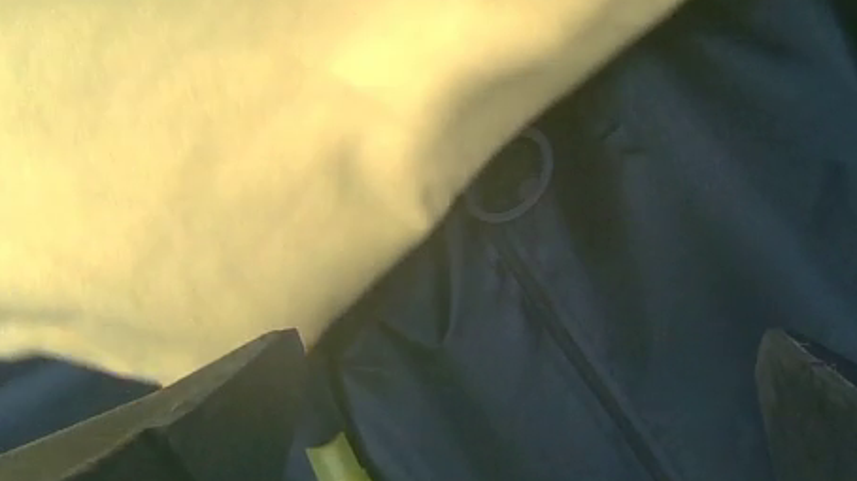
The z-distance from the camera to the yellow cloth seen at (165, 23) is 7.7in.
Measured left/right from the fingertips, the yellow cloth sits 3.4in left.
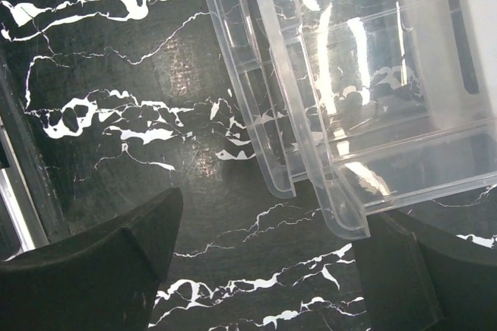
The z-distance from the camera to the white plastic drawer organizer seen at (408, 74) is 8.9in.
Measured left/right from the fingertips, the white plastic drawer organizer sits 3.9in right.
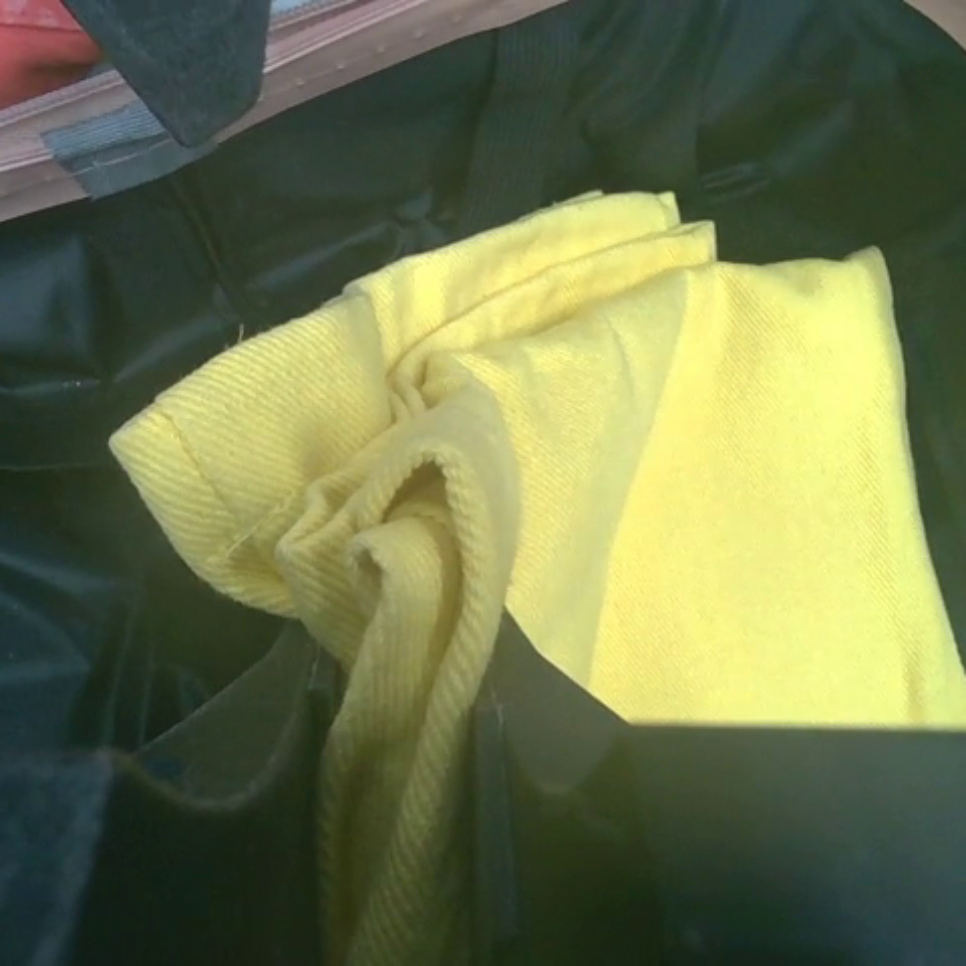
The z-distance from the camera to the yellow cloth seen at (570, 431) is 6.7in.
Measured left/right from the fingertips, the yellow cloth sits 1.2in right.
